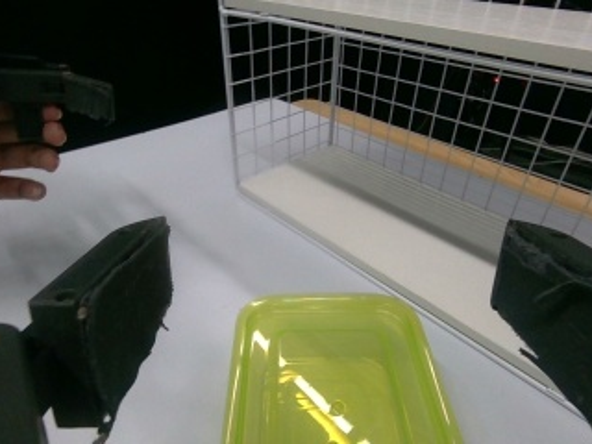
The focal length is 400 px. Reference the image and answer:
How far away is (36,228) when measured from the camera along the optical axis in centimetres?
39.8

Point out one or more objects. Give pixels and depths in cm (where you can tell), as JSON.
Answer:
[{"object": "white wire basket shelf", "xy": [472, 130]}, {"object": "yellow-green lidded plastic container", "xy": [335, 378], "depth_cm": 26.6}]

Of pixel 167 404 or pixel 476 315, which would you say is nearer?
pixel 167 404

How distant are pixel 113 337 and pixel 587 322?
8.1 cm

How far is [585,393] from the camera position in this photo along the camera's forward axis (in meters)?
0.07

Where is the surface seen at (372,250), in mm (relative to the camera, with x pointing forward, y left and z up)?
(355, -68, -25)

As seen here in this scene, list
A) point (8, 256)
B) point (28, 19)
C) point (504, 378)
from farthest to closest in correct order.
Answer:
point (28, 19)
point (8, 256)
point (504, 378)

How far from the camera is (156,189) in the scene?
46.4cm

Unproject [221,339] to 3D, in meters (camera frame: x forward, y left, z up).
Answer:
(0.291, 0.055, -0.086)

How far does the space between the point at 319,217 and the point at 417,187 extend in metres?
0.12

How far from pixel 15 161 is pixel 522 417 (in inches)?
15.40

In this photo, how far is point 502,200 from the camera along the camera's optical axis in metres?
0.43

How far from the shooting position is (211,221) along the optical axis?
415 millimetres

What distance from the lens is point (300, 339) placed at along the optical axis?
0.927 ft

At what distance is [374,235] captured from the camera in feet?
1.22

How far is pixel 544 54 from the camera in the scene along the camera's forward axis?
0.22 meters

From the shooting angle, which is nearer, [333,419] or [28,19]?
[333,419]

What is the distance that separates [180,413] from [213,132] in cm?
44.4
